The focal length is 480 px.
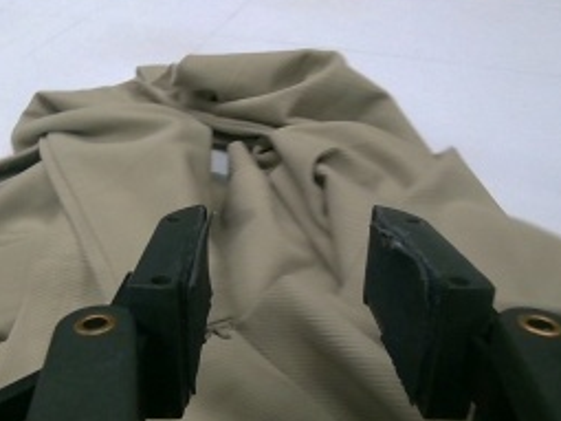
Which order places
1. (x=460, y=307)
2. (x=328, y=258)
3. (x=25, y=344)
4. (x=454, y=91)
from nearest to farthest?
1. (x=460, y=307)
2. (x=25, y=344)
3. (x=328, y=258)
4. (x=454, y=91)

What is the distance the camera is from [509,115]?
0.891 ft

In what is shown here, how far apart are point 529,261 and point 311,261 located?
79 mm

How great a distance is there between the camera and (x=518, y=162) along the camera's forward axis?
24.2 centimetres

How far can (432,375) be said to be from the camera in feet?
0.26

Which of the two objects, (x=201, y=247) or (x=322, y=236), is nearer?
(x=201, y=247)

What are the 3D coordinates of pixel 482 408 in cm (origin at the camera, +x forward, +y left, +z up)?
(7.3, -3.0, -3.0)

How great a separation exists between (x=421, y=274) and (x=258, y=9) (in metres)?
0.35

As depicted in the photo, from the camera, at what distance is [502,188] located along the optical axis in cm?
22.7

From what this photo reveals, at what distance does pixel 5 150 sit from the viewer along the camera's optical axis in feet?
0.83

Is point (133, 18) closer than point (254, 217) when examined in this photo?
No

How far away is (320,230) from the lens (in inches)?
7.78

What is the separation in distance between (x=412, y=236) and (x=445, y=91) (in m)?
0.23

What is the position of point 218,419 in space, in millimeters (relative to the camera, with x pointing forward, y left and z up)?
(131, 17, -59)

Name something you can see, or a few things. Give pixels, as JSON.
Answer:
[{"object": "garment", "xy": [115, 188]}]

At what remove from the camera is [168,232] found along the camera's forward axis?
0.09 metres

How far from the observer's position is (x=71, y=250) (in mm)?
182

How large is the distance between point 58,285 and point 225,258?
0.06m
